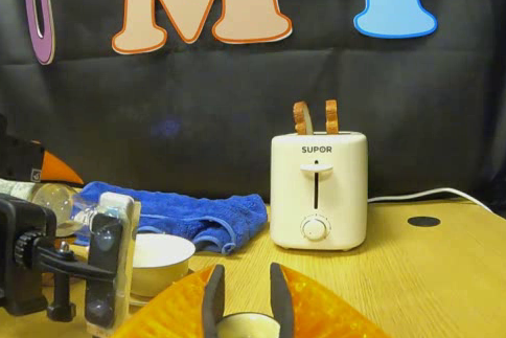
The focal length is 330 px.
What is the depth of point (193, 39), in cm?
65.1
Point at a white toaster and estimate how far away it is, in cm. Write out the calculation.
Pixel: (317, 185)
Edge pixels: (270, 190), (366, 190)
Size in pixels = 366 - 270 = 96 px
Real size ≈ 12.7 cm
Depth = focal length · real size / size in pixels = 330 · 12.7 / 96 = 43.7 cm
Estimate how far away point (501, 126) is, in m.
0.531
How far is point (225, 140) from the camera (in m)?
0.673
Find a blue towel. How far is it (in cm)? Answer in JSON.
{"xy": [214, 222], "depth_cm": 44.9}
